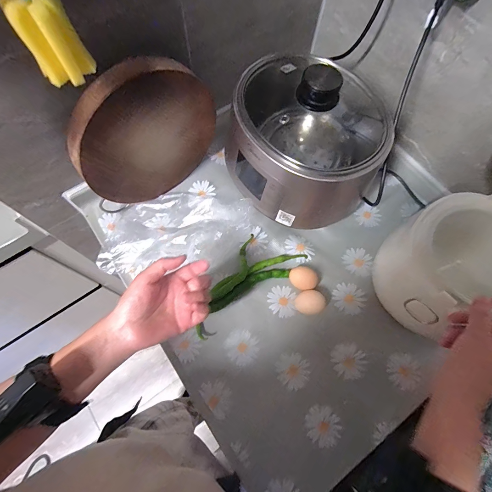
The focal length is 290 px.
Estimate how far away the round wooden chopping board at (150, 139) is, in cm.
50.6
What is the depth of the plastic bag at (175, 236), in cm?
55.1
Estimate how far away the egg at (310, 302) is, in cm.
52.6
